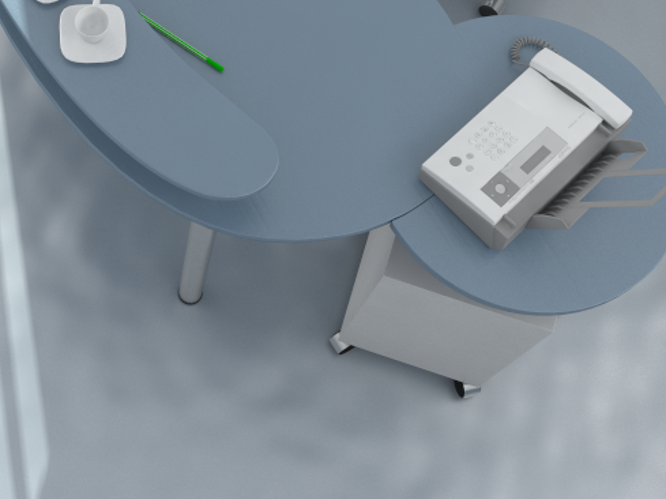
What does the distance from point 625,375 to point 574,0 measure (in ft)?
3.45

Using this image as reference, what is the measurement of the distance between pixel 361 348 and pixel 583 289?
75cm

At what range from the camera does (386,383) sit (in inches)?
117

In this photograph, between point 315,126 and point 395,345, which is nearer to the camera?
point 315,126

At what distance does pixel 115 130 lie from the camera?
2100 millimetres

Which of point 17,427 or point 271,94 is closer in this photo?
point 271,94

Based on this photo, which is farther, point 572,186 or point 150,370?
point 150,370

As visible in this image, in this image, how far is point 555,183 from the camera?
228 cm

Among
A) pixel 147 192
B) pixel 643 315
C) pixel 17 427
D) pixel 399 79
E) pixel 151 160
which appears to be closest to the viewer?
pixel 151 160

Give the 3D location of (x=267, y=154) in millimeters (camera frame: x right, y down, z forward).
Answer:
(-116, -168, 2133)

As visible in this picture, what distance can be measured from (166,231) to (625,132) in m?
1.16

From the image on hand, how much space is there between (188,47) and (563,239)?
80cm

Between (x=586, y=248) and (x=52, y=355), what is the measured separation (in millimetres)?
1285

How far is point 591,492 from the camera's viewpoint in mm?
2978

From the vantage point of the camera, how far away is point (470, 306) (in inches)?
95.8

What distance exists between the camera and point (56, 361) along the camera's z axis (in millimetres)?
2853

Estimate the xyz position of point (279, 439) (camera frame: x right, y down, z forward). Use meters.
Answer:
(-0.13, 0.45, 2.89)

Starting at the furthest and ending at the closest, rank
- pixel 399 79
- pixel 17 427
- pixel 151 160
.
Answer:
pixel 17 427, pixel 399 79, pixel 151 160

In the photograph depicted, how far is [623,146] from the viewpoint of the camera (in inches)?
90.9

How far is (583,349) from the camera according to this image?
309 centimetres

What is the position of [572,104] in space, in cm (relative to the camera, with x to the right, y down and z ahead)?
(45, -28, 234)

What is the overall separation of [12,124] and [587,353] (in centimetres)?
156

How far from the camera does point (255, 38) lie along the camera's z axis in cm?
236
